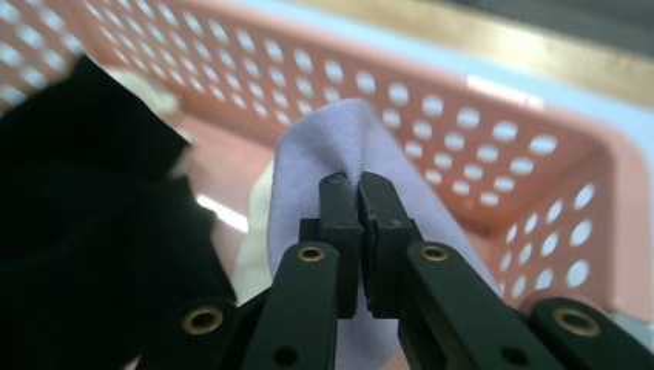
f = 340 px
Looking at this photo, is the spot at <309, 90> or the spot at <377, 161> farther from where the picture was taken?
[A] the spot at <309, 90>
[B] the spot at <377, 161>
=> A
How far is the spot at <378, 238> located from the spot at <377, 161>?
[A] 99 mm
[B] 28 mm
[C] 53 mm
[D] 188 mm
=> C
Which one is less deep in the scene, the spot at <576, 80> or the spot at <178, 241>?
[A] the spot at <576, 80>
[B] the spot at <178, 241>
=> B
between the spot at <378, 238> and the spot at <366, 144> which is further from camera
[A] the spot at <378, 238>
[B] the spot at <366, 144>
=> B
How far back from the lens is the spot at <37, 235>?
[A] 225 mm
[B] 78 mm
[C] 381 mm
[D] 132 mm
=> D
